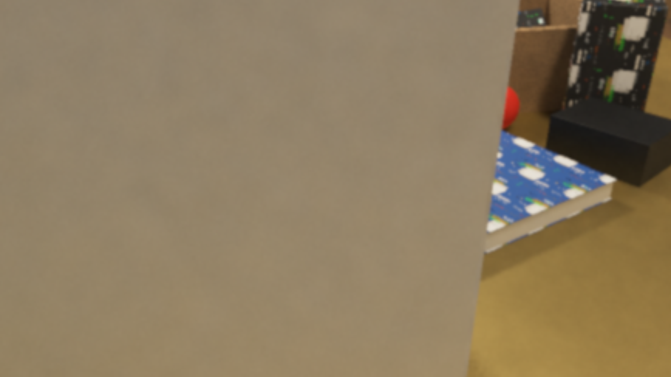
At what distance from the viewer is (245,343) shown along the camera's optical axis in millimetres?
380

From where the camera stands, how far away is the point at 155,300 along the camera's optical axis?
1.191 feet

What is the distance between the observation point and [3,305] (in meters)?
0.359

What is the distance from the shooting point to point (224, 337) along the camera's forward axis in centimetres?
37.7

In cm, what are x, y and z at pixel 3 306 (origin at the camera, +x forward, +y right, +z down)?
(36.0, -17.5, 6.3)

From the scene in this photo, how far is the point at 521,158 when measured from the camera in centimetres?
80.3

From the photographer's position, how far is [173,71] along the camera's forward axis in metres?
0.305

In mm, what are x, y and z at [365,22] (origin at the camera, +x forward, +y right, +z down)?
(300, 13, -73)

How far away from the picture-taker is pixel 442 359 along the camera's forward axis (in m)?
0.393

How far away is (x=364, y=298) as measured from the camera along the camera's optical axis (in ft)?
1.215
